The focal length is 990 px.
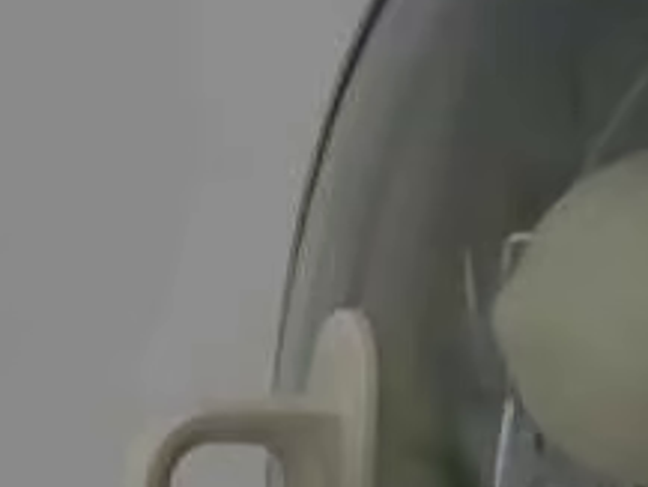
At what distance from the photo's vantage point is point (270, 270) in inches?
20.89

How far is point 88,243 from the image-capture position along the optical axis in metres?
0.504

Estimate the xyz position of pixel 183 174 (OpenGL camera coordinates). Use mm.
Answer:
(-75, 36, -525)

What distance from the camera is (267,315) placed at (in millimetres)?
526

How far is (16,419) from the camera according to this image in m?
0.478

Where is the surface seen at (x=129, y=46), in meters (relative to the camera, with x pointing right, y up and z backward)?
(-0.104, 0.104, -0.527)

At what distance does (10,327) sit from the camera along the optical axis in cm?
48.5

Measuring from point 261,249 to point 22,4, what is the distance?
0.181 meters

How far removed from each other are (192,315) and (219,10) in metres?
0.164

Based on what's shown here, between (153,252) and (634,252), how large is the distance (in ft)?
1.019

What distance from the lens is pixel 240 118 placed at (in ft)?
1.765

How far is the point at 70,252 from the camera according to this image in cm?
50.1

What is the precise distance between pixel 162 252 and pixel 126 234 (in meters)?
0.021

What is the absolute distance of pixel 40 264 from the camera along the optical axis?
0.495m

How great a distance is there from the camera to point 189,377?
50.8cm

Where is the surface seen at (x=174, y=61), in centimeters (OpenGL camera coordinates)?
(-8.1, 9.6, -53.3)
